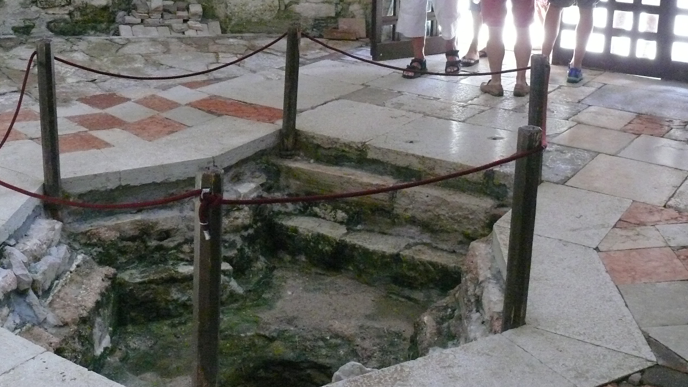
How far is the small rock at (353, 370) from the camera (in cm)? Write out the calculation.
Edges: (331, 382), (376, 369)
Physical span: about 15.5 cm
Span in pixels = sqrt((376 - 331)^2 + (382 - 369)^2) = 47 px
Focal length: about 890 px
Distance from the camera = focal length * physical span / span in pixels = 890 * 15.5 / 47 = 293.5 cm
